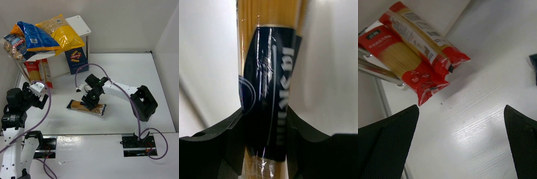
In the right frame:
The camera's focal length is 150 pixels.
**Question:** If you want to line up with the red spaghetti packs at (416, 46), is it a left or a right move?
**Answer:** left

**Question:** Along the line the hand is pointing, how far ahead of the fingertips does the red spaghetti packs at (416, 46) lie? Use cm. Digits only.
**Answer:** 21.3

